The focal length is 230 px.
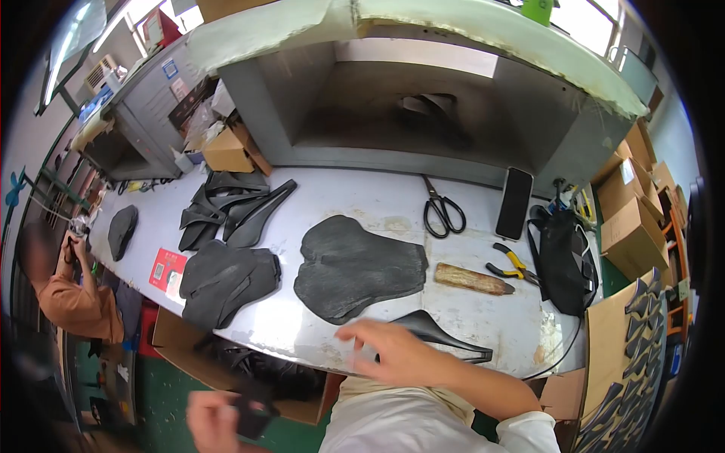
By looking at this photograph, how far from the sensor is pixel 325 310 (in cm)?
43.8

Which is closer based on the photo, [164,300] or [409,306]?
[409,306]

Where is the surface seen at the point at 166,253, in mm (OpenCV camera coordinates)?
(-572, 55, 552)

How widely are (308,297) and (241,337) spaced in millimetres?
187

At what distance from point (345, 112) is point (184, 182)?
2.007ft

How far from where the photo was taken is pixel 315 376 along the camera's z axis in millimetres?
877

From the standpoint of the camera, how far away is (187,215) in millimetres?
544

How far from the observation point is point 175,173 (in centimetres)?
64.8

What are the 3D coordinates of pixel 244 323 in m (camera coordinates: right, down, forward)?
(-0.233, 0.192, 0.447)

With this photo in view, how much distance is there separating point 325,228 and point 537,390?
3.520 feet

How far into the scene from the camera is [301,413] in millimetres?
580

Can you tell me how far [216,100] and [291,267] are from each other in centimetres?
44.4

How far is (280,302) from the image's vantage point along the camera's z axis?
457 millimetres

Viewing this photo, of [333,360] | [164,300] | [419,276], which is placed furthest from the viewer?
[164,300]

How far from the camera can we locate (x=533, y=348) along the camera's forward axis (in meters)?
0.345

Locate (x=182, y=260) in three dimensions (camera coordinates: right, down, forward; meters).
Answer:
(-0.482, 0.071, 0.533)

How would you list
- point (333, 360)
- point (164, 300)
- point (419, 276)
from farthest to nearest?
point (164, 300)
point (419, 276)
point (333, 360)

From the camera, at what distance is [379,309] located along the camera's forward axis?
0.433 meters

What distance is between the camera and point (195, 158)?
2.174 feet

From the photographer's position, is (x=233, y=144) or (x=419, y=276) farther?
(x=233, y=144)

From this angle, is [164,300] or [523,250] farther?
[164,300]

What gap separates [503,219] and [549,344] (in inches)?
12.68

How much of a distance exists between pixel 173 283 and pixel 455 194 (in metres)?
0.790
